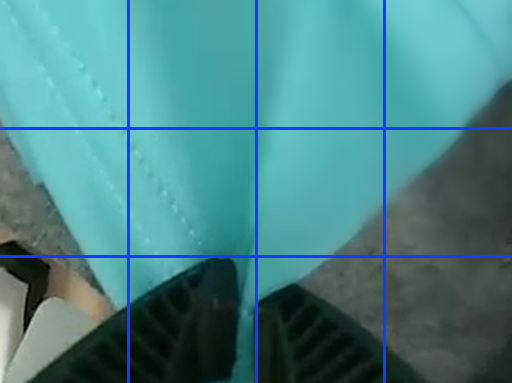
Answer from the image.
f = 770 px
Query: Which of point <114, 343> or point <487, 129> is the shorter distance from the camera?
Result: Point <114, 343>, I think.
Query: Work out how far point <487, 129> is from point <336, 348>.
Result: Around 0.113 m.
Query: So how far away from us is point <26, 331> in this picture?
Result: 0.220 m, roughly.
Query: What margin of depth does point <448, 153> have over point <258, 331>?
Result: It's 0.082 m farther away.
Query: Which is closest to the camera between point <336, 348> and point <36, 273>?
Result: That's point <336, 348>.
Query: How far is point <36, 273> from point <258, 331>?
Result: ~0.115 m
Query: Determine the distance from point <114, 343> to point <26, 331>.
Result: Somewhere around 0.121 m.
